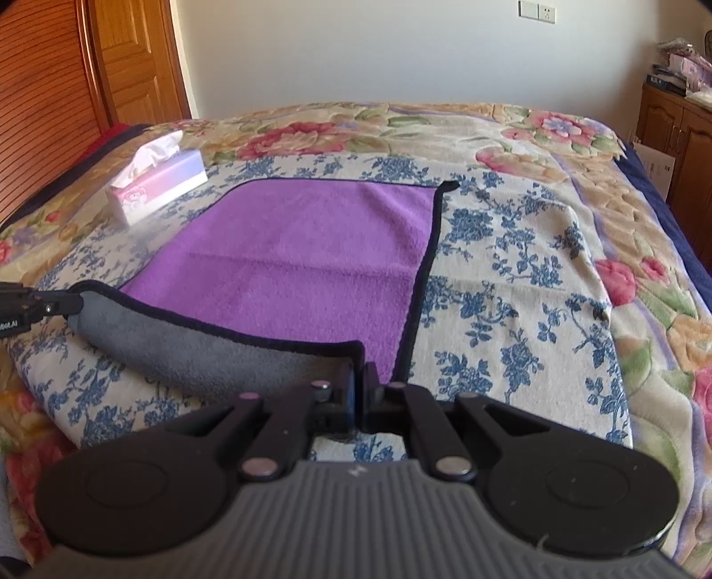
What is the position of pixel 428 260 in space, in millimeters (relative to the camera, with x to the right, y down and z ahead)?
(51, -23, 236)

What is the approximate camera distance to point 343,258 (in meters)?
0.249

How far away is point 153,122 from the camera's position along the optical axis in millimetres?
1260

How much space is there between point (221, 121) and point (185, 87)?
39.94 inches

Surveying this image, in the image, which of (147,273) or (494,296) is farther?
(147,273)

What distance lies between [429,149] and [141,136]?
2.548 ft

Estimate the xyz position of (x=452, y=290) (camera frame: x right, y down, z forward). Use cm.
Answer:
(6.3, -0.1, 21.8)

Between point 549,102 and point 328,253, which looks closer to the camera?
point 328,253

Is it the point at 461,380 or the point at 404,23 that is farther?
the point at 404,23

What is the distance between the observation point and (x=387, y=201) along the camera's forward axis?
1.016ft

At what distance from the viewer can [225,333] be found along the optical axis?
0.165 m

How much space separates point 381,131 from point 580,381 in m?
0.577

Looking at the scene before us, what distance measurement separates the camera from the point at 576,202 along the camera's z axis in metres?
0.336

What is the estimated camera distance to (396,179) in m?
0.374

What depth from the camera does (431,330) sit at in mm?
198

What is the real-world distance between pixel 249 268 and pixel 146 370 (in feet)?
0.383

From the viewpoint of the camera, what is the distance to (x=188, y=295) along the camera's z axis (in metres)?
0.231

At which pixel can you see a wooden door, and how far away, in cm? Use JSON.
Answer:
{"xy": [138, 63], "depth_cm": 102.1}
